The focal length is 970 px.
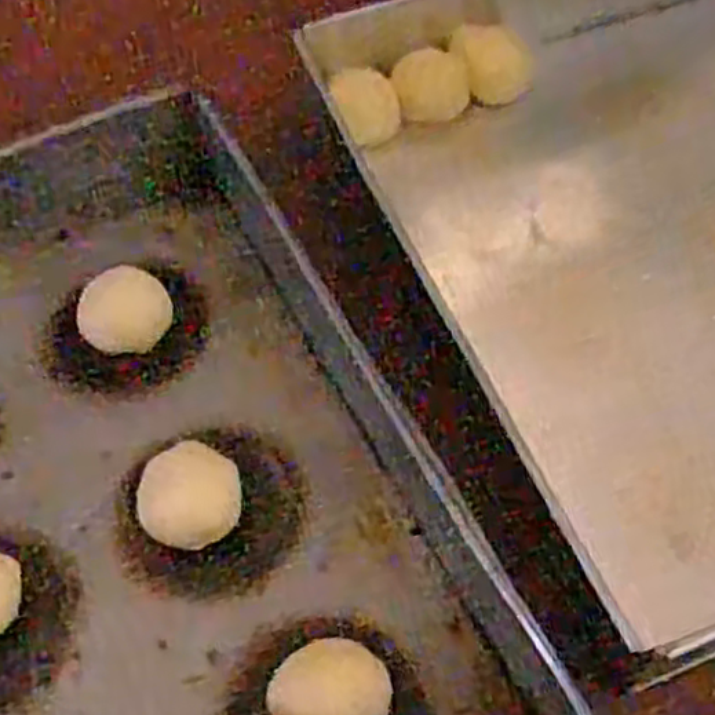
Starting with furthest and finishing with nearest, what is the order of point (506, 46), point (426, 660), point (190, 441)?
1. point (506, 46)
2. point (190, 441)
3. point (426, 660)

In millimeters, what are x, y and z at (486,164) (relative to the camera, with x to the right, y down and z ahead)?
(80, -120, 602)

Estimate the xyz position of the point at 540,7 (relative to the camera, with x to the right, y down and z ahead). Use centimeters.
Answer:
(10.6, -20.2, 56.0)

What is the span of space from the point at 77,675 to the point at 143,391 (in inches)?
5.77

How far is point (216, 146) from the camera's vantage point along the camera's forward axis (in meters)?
0.523

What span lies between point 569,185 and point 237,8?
0.698 feet

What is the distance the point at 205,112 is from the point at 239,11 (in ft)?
0.187

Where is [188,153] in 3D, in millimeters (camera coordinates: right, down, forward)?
(-91, -109, 528)

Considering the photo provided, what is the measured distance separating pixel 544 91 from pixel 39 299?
313 millimetres

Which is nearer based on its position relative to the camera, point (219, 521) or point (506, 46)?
point (219, 521)

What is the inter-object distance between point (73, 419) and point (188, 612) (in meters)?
0.122

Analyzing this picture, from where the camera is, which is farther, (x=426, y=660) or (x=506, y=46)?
(x=506, y=46)

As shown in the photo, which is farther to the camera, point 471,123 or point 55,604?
point 471,123

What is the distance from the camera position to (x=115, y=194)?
53.2 centimetres

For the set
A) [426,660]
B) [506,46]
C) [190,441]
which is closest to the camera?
[426,660]

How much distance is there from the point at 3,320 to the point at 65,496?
104 mm

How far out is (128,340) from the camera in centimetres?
52.1

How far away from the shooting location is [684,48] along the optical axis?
0.513m

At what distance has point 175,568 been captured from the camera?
46.6 centimetres

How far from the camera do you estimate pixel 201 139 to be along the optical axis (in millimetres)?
527

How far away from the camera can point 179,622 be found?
0.452 metres

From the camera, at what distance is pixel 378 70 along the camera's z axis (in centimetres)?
59.9

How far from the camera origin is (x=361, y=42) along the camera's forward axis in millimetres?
595
